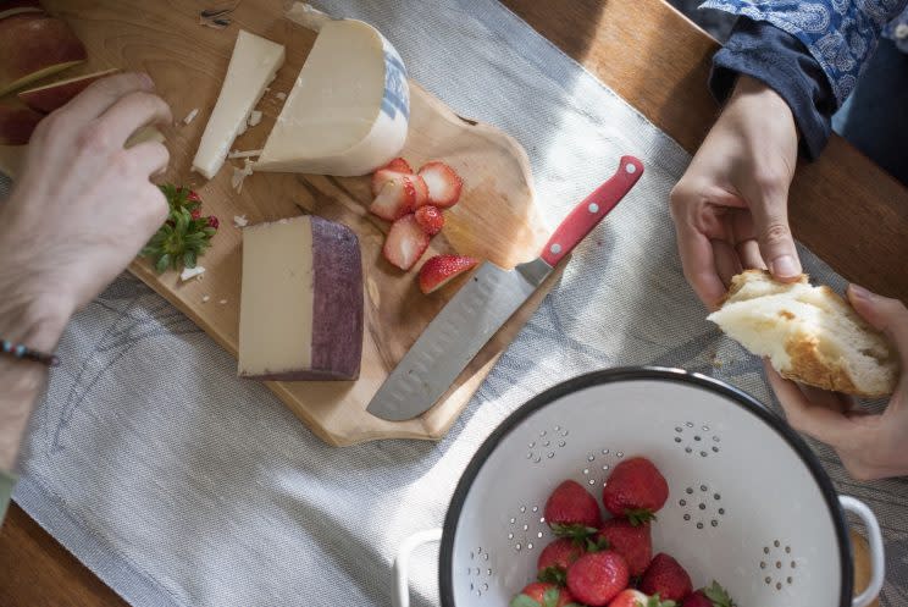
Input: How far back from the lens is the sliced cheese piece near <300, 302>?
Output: Its depth is about 101.2 centimetres.
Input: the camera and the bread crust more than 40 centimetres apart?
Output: Yes
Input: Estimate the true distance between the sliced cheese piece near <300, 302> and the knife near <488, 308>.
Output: It comes to 14.8 centimetres.
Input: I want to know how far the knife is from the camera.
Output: 103.7 centimetres.
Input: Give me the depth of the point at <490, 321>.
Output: I'd estimate 103.6 centimetres.
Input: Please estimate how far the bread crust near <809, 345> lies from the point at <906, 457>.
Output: About 11.7 centimetres.
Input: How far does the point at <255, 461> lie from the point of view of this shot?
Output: Estimated at 105.0 centimetres.
